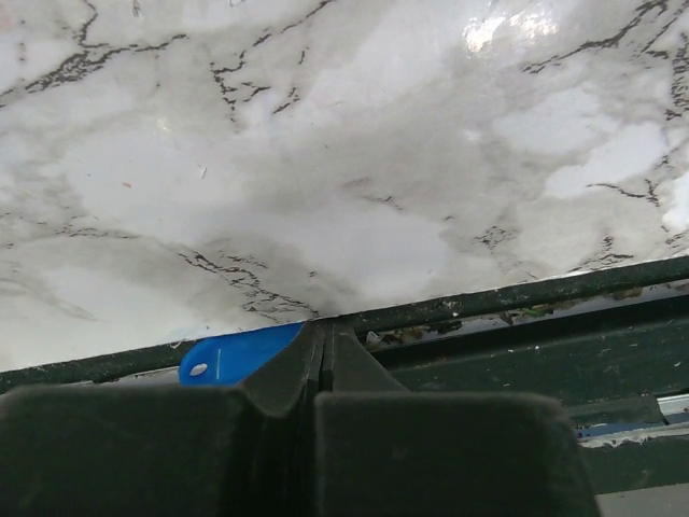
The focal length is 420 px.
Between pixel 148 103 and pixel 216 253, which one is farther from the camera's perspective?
pixel 216 253

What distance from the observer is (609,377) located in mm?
156

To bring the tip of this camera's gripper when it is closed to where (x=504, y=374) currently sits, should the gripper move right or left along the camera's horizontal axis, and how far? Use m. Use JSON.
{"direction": "right", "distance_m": 0.063}

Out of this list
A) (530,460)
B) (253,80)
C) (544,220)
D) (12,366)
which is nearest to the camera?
(530,460)

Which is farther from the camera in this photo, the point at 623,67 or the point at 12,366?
the point at 12,366

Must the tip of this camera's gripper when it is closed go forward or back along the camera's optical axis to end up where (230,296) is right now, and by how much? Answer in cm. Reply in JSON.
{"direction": "back", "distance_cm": 2.9}

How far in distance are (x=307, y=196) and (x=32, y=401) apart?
7.4 centimetres

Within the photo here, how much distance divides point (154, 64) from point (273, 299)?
0.065 metres

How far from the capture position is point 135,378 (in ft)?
0.556

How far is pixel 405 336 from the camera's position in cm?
15.8

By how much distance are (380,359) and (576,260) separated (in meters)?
0.071

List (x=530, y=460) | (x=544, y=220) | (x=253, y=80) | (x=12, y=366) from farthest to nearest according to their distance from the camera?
(x=12, y=366) → (x=544, y=220) → (x=253, y=80) → (x=530, y=460)

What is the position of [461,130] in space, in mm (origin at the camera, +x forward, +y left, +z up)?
(92, -25, 29)

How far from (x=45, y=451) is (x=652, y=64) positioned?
0.115 metres

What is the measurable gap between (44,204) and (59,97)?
28 mm

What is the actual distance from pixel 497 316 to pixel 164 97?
0.128 metres

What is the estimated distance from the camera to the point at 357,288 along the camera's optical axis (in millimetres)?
120

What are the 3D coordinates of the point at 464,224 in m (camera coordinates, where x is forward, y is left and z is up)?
(0.108, -0.030, 0.010)

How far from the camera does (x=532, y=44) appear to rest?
0.270ft

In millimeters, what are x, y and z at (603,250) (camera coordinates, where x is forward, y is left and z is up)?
(116, -71, 4)

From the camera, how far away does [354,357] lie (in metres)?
0.098

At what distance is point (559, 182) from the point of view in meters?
0.102

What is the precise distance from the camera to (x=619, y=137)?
3.75 inches

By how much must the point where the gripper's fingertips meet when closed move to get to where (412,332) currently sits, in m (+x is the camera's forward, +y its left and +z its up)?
(0.010, -0.031, -0.007)

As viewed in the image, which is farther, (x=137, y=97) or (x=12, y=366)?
(x=12, y=366)

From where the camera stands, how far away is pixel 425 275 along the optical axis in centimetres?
11.8

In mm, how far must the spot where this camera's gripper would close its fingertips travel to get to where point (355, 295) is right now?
30
